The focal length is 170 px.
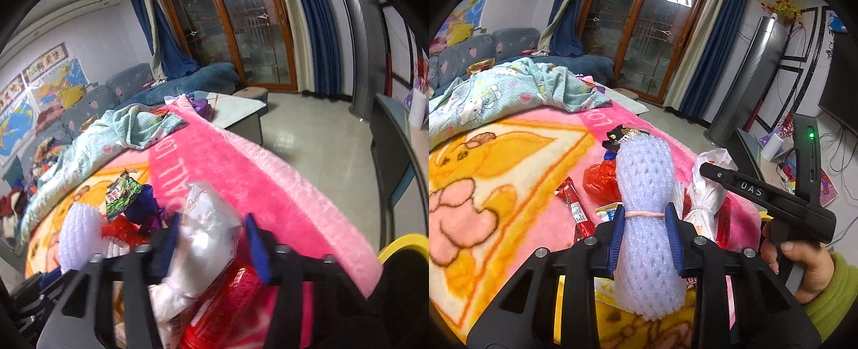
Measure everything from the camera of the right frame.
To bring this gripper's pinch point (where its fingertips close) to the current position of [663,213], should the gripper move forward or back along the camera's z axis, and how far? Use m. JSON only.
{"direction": "back", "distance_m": 0.020}

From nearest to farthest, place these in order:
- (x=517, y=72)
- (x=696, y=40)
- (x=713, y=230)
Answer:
(x=713, y=230), (x=517, y=72), (x=696, y=40)

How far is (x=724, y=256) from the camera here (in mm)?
62

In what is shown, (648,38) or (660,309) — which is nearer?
(660,309)

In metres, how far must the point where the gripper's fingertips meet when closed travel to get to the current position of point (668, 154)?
0.05

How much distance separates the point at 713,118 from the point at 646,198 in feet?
7.41

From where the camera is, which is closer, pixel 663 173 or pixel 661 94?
pixel 663 173

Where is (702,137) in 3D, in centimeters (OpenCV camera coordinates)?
(70.6, -39.8, 187.2)

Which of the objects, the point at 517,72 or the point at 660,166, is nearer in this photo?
the point at 660,166

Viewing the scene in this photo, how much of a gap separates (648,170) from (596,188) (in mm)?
80

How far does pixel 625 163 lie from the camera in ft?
0.41

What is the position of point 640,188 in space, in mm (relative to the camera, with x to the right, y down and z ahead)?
(-2, 12, 116)

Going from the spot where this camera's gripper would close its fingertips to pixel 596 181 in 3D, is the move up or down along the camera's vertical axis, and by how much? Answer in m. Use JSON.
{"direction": "up", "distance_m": 0.024}

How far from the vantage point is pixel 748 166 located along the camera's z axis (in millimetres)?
889

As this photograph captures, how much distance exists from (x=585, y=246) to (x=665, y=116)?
2.08 meters

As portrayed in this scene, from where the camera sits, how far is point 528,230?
0.14m

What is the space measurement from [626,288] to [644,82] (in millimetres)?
2546

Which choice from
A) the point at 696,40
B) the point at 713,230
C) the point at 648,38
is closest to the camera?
the point at 713,230

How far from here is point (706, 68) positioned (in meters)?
1.55

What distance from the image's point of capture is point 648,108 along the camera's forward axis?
2042 millimetres

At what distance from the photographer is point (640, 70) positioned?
6.925ft

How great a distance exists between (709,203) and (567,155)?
0.23 metres

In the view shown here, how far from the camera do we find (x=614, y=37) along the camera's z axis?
1801 millimetres

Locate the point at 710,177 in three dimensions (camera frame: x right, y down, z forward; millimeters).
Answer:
(80, 8, 184)

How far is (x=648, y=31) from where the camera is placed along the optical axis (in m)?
1.71

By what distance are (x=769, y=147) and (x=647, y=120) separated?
1.28 metres

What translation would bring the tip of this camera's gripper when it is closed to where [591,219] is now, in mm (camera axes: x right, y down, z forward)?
(-61, 23, 54)
